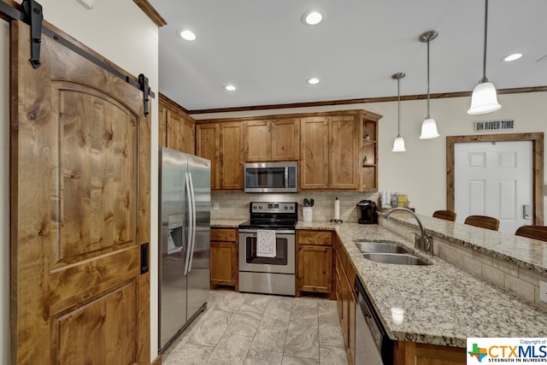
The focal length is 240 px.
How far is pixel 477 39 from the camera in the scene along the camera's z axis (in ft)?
6.81

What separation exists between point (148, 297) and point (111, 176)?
93 centimetres

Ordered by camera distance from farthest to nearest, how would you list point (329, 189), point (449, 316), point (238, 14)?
1. point (329, 189)
2. point (238, 14)
3. point (449, 316)

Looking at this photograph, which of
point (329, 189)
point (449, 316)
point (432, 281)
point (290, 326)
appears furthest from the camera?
point (329, 189)

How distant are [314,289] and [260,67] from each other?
2.74 m

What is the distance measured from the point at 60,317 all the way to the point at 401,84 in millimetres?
3754

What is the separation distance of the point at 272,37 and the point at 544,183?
3.92 m

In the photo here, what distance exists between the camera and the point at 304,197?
12.1 feet

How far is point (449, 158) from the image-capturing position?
3.36m

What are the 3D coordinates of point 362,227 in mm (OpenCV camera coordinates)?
(1119, 568, 2967)

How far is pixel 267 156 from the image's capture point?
3555 mm

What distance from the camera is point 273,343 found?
2152 mm

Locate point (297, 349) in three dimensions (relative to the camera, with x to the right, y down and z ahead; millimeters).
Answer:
(214, 1461, 2076)

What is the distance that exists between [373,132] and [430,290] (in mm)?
2859

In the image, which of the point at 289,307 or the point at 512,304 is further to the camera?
the point at 289,307

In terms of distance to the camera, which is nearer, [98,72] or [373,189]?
[98,72]

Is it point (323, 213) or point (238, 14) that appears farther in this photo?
point (323, 213)

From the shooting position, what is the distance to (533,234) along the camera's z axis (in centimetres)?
183

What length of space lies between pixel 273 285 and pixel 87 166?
8.31 feet

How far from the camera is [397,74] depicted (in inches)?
108

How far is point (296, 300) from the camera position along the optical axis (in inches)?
117

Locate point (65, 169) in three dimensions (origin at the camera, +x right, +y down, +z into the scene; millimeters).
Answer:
(-1002, -62, 1141)

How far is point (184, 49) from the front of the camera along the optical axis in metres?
2.23
